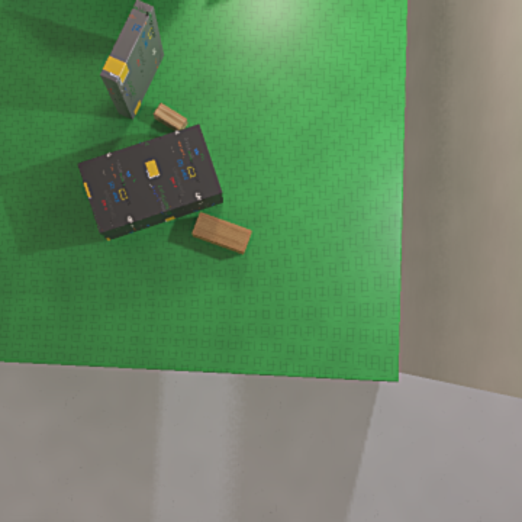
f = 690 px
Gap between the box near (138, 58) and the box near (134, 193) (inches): 2 inches
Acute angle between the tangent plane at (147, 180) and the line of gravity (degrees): 90 degrees
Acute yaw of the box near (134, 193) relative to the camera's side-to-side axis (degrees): 19 degrees
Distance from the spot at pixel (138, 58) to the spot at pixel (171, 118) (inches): 4 inches
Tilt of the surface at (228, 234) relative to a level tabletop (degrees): 0 degrees
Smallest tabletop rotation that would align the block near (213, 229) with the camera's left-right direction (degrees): 20 degrees
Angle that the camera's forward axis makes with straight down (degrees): 7 degrees
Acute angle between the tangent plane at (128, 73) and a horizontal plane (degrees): 89 degrees
